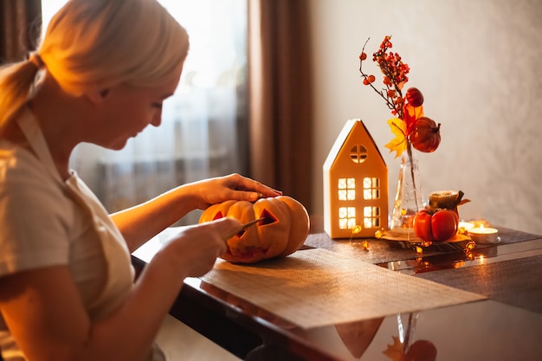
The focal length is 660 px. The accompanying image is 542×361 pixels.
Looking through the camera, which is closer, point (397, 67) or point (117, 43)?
point (117, 43)

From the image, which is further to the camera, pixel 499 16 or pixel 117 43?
pixel 499 16

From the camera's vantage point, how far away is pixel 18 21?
2855 mm

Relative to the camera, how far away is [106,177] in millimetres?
3160

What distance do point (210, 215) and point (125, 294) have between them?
403 millimetres

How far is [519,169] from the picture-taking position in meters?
2.43

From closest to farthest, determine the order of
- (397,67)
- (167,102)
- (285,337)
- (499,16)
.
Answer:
(285,337)
(397,67)
(499,16)
(167,102)

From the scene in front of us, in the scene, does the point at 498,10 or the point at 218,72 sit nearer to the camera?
the point at 498,10

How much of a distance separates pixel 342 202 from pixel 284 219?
31cm

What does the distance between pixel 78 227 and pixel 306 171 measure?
2734 millimetres

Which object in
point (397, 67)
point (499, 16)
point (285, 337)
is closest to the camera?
point (285, 337)

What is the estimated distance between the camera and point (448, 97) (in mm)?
2689

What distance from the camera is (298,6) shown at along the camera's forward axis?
3541mm

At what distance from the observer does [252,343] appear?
1055 mm

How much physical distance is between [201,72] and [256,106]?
1.11 feet

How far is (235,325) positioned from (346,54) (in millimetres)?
2411

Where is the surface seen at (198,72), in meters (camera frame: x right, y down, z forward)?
(-0.36, -0.54, 3.33)

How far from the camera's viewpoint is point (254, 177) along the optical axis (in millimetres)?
3543

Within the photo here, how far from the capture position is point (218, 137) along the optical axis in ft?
11.3

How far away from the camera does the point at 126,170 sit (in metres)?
3.21

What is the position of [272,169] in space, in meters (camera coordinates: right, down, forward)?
(0.01, -0.06, 3.51)

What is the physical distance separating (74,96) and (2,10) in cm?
219

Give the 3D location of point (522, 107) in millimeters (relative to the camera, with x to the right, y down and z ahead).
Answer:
(907, -262, 2387)
